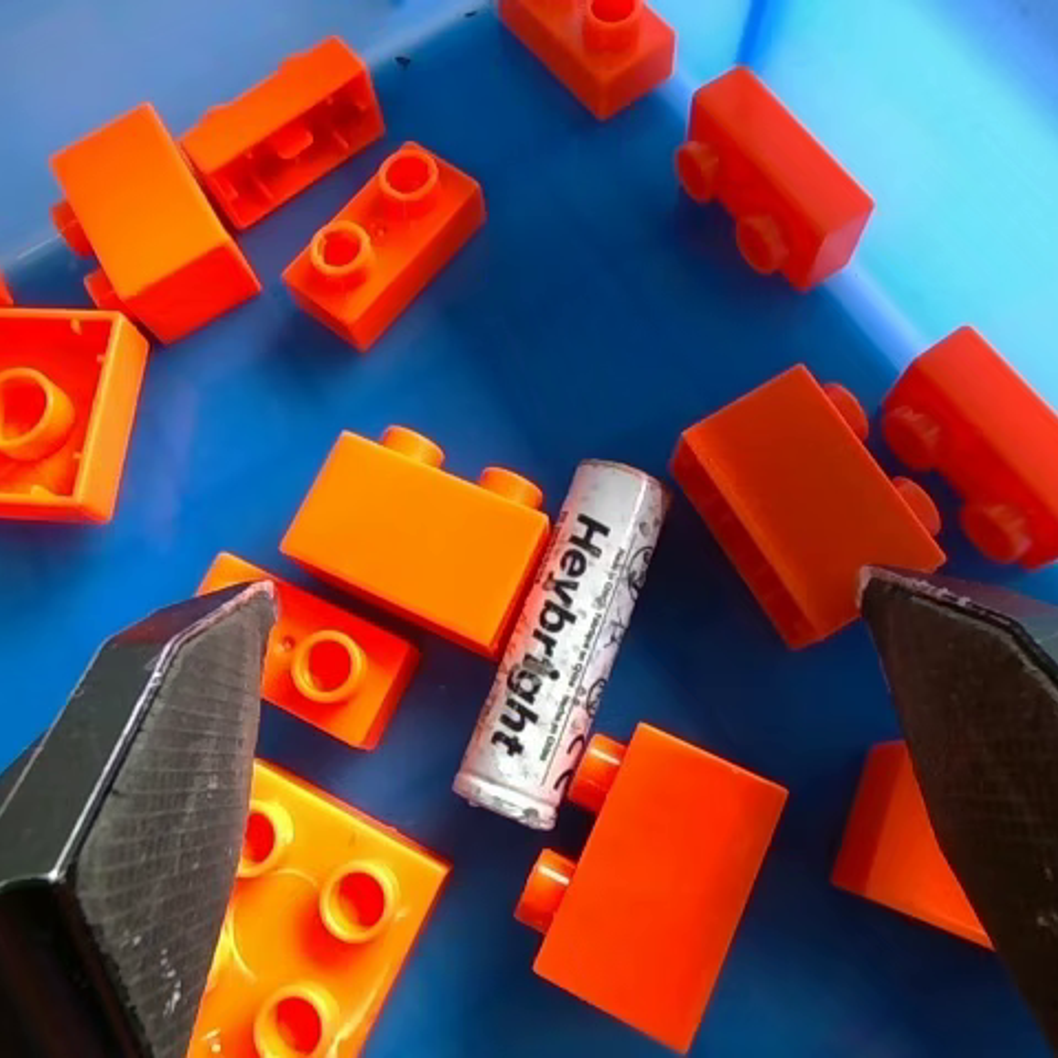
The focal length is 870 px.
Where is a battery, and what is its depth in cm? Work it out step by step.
Location: (560, 644)
Opposite edges: (500, 813), (634, 470)
Size in the image = √((634 − 500)² + (813 − 470)²) = 368 px
Physical size ≈ 5.1 cm
Distance = focal length × physical size / size in the image = 870 × 5.1 / 368 = 12.1 cm
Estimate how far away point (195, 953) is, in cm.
7.4
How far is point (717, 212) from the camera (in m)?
0.152
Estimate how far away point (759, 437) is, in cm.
12.3
